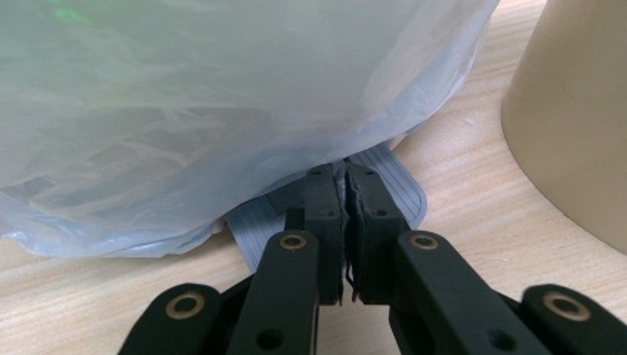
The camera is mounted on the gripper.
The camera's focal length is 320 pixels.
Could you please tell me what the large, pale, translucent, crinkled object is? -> A plastic bag
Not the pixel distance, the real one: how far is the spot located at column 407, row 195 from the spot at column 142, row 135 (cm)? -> 9.2
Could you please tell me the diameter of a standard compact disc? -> 12 centimetres
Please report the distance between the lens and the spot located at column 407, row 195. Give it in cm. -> 12.1
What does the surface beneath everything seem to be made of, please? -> Wood or wood-look laminate
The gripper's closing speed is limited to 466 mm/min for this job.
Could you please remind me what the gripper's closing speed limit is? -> The gripper's closing speed limit is 466 mm/min.
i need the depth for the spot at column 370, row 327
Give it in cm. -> 10.2
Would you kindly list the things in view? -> There is a translucent plastic bag, a grey item with parallel lines, a tan rounded object, a pale tabletop and a black gripper.
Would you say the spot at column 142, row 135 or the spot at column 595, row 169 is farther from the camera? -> spot at column 595, row 169
